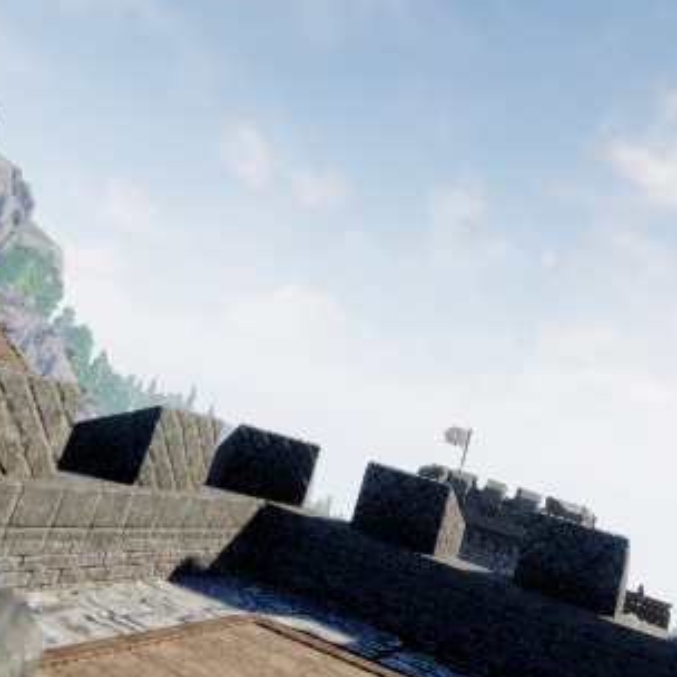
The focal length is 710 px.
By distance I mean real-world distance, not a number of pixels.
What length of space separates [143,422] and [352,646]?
3.66 m

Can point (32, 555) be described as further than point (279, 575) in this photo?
No

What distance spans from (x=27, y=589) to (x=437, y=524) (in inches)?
200

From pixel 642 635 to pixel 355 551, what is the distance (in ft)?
12.8

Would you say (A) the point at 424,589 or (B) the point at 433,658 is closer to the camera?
(B) the point at 433,658

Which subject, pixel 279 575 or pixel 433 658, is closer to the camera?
pixel 433 658

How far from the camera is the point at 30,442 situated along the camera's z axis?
7680mm

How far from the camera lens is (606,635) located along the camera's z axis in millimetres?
8739

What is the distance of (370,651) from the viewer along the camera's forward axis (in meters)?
8.75

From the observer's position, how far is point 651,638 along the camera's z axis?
8518 mm

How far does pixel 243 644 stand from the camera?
786 centimetres

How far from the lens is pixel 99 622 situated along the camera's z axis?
742 centimetres

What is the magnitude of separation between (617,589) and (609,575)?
0.18 metres

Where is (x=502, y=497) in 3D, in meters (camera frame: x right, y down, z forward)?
(11.68, 10.94, 49.55)

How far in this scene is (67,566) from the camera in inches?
320

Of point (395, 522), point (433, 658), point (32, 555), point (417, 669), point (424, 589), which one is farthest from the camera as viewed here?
point (395, 522)

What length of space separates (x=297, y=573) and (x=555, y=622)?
369 cm

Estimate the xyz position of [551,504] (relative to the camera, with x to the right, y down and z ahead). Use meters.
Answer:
(17.72, 13.45, 57.87)

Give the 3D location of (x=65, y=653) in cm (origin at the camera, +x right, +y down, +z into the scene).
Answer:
(-211, 249, 636)

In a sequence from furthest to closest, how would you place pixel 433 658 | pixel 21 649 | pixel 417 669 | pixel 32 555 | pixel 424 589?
pixel 424 589
pixel 433 658
pixel 417 669
pixel 32 555
pixel 21 649

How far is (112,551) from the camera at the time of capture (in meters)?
8.66

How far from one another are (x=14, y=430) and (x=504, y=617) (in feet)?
20.2

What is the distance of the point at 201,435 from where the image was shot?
9.99 m
